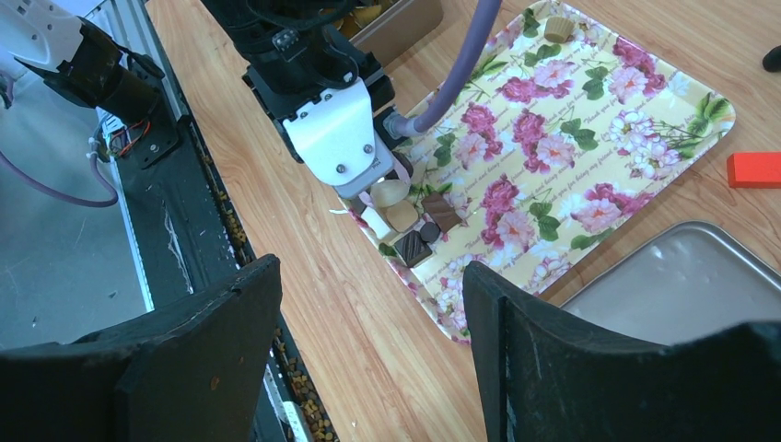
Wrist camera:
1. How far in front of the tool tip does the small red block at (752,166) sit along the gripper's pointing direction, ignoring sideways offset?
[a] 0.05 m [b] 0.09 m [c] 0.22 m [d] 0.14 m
[d] 0.14 m
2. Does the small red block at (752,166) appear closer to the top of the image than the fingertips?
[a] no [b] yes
[b] yes
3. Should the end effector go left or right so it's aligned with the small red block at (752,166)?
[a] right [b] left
[a] right
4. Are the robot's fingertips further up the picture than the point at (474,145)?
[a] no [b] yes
[a] no
